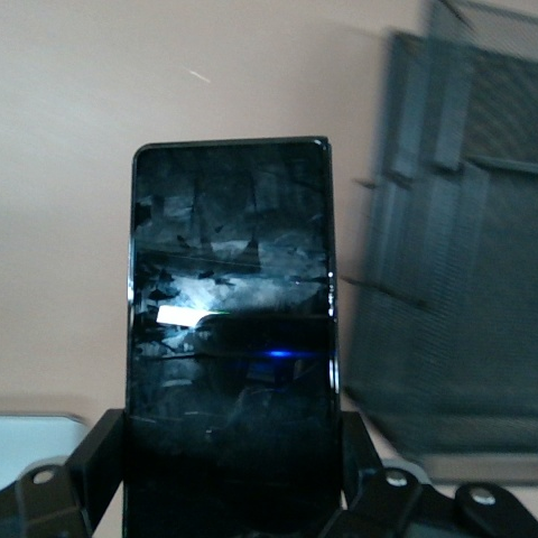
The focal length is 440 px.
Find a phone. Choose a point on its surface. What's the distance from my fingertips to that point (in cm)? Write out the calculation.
Where the fingertips would meet: at (236, 428), depth ~ 16.4 cm
Phone: at (233, 387), depth ~ 14.7 cm
Forward = object depth - fingertip depth = 14.7 - 16.4 = -1.7 cm
Right of the fingertips ~ 0.0 cm
Down from the fingertips ~ -2.0 cm
Straight-line distance = sqrt(forward**2 + right**2 + down**2) = sqrt((-1.7)**2 + 0.0**2 + (-2.0)**2) = 2.6 cm
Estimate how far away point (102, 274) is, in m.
0.36
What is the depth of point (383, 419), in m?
0.34
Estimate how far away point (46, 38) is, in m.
0.34
